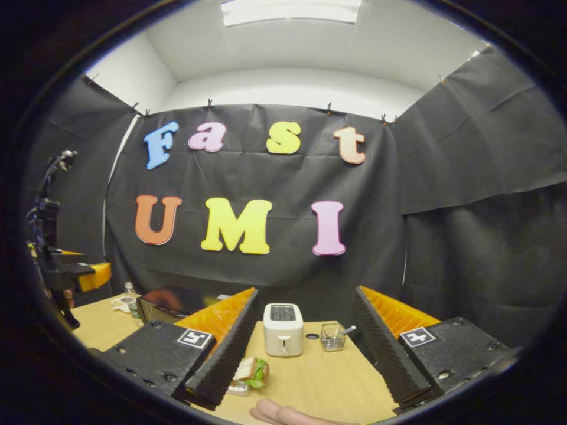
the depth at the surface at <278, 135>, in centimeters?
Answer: 104.3 cm
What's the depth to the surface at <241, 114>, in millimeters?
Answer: 1049 mm
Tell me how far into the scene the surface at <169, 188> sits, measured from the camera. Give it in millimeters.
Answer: 926 mm
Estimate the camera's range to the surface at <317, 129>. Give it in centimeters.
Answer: 107.0 cm
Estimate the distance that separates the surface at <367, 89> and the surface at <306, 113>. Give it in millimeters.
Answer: 756 mm
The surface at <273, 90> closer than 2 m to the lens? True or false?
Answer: true
